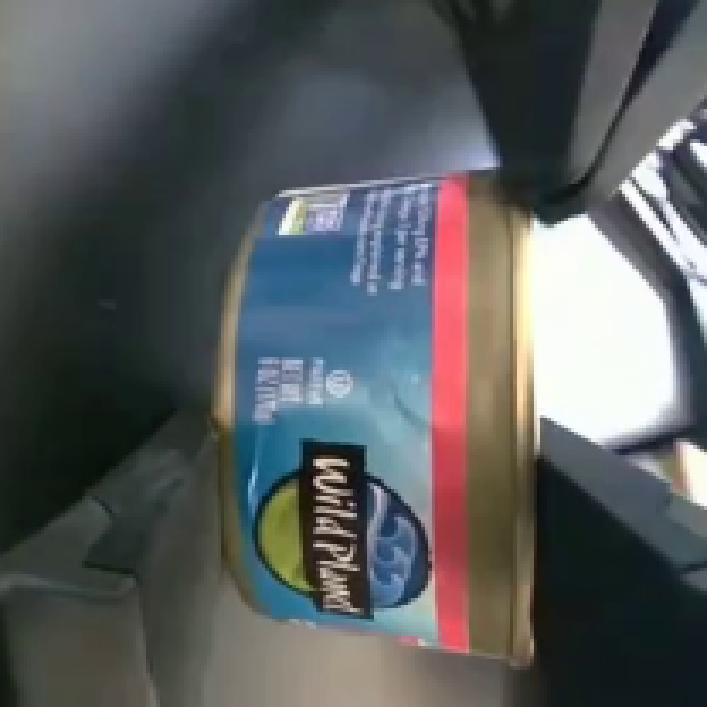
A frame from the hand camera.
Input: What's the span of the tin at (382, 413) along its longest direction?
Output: 6.5 cm
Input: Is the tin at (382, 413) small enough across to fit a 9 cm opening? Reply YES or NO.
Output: YES
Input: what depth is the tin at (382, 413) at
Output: 8.9 cm
